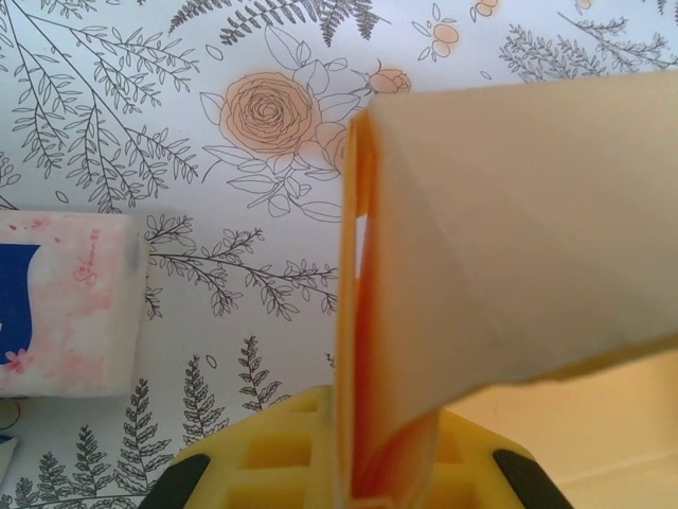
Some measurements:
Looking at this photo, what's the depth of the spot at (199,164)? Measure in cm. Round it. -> 16 cm
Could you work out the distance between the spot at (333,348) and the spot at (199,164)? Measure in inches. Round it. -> 3 in
